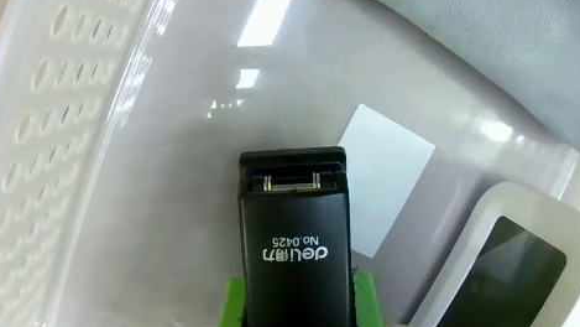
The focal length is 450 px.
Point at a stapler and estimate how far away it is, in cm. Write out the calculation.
Location: (292, 237)
Opposite edges: (245, 306), (353, 298)
Size in pixels = sqrt((353 - 245)^2 + (306 - 298)^2) = 108 px
Real size ≈ 2.7 cm
Depth = focal length * real size / size in pixels = 450 * 2.7 / 108 = 11.2 cm
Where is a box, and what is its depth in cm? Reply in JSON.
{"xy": [527, 289], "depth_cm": 12.6}
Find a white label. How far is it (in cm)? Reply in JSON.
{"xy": [385, 170], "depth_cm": 16.4}
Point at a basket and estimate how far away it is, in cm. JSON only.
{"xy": [58, 177], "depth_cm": 13.4}
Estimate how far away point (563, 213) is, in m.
0.124
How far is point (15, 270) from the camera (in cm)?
12.4
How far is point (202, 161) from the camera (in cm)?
15.6
